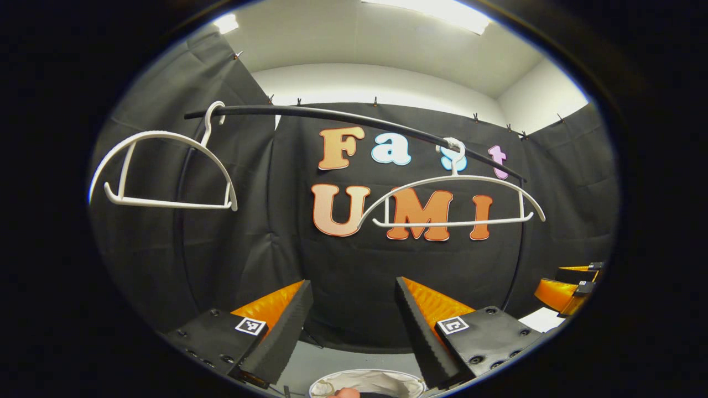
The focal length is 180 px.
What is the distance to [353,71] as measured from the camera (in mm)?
1333

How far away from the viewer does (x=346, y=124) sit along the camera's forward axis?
3.450 ft

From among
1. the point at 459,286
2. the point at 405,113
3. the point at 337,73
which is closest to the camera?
the point at 459,286

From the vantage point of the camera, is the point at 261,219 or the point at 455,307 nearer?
the point at 455,307

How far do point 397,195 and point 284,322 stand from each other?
3.039 feet

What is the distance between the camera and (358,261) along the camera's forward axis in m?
0.94

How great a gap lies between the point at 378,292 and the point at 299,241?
1.926 feet

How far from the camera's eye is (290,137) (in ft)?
3.51

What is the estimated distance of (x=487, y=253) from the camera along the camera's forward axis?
0.78 m

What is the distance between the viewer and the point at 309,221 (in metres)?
1.02

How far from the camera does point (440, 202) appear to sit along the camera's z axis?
0.91 metres

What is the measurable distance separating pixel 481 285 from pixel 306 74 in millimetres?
2440

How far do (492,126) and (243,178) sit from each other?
1.71 m

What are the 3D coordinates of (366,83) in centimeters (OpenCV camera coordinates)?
(12.3, -125.8, 132.2)

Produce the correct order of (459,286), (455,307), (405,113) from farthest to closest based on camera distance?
1. (405,113)
2. (459,286)
3. (455,307)

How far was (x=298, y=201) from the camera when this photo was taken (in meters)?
1.05

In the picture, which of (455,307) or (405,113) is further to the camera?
(405,113)

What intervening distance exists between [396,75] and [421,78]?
281mm

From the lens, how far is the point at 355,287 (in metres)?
0.91

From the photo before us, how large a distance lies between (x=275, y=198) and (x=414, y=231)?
0.85 m

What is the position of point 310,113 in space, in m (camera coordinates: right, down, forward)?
(-0.067, -0.155, 0.239)

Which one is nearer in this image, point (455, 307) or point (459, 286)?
point (455, 307)

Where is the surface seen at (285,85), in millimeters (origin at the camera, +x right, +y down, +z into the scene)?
(-671, -1286, 1292)
